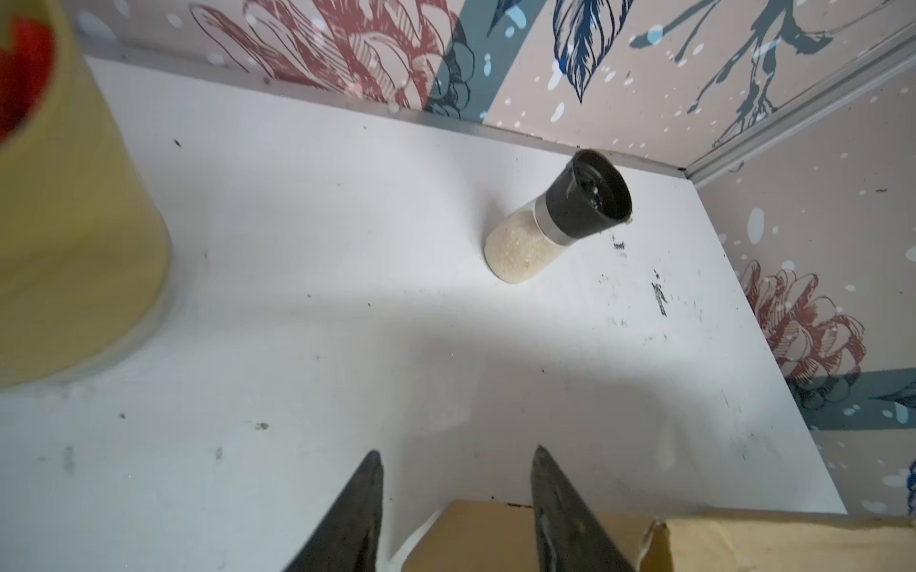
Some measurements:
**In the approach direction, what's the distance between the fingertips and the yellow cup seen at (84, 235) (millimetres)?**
About 40 millimetres.

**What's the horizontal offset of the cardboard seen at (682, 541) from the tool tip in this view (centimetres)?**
Approximately 8.6 centimetres to the right.

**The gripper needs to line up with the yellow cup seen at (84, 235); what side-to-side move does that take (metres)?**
Maybe 0.120 metres to the left.

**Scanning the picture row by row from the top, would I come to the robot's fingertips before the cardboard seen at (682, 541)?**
Yes.

